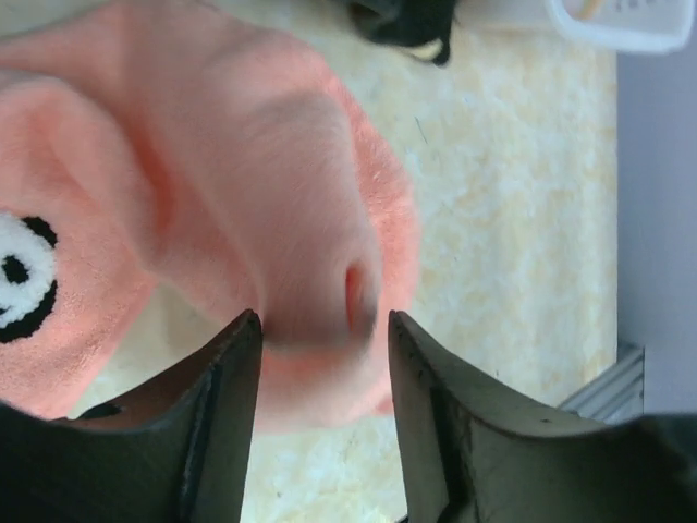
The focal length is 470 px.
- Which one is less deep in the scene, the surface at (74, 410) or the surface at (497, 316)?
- The surface at (74, 410).
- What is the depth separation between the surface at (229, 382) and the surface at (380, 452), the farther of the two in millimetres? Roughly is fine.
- ~294 millimetres.
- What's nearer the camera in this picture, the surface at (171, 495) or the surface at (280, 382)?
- The surface at (171, 495).
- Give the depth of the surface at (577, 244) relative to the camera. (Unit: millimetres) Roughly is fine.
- ~579 millimetres.
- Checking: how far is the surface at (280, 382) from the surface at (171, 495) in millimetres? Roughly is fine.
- ~95 millimetres.
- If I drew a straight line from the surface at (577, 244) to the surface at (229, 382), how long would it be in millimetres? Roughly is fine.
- ~569 millimetres.
